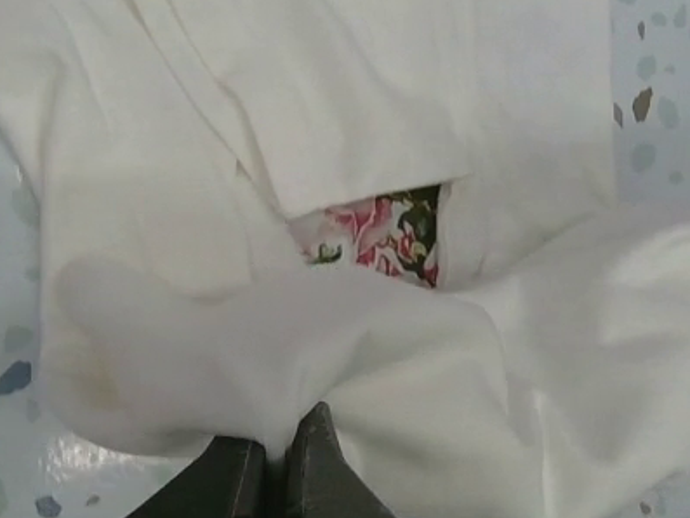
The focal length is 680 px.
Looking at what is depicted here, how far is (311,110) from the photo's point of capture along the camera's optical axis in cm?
28.1

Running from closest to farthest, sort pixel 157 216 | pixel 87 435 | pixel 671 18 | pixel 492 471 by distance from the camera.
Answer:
pixel 492 471
pixel 87 435
pixel 157 216
pixel 671 18

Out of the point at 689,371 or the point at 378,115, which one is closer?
the point at 689,371

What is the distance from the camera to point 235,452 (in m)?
0.105

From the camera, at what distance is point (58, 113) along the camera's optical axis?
242 millimetres

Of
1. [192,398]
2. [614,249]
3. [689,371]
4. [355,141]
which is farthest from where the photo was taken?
[355,141]

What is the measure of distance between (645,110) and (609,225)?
0.182 m

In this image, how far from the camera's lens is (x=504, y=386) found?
0.565ft

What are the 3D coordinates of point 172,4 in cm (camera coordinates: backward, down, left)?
(-26.0, -9.6, 6.5)

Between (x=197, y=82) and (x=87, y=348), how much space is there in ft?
0.359

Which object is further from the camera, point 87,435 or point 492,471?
point 87,435

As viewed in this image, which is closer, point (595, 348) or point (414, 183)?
point (595, 348)

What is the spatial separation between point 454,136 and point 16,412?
216 mm

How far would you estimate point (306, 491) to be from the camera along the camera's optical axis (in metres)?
0.090

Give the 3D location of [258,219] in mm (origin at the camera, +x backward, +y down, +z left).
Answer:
(-273, -15, 35)

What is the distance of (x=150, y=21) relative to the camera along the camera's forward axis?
256 mm

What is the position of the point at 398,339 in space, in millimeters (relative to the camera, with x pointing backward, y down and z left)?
(-158, 19, -12)

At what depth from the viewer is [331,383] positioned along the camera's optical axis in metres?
0.145

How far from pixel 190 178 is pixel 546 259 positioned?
135mm

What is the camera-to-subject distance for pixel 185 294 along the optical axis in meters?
0.257

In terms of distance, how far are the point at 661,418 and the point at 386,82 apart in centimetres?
17.8

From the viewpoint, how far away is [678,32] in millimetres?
382

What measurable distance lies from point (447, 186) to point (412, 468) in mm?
177
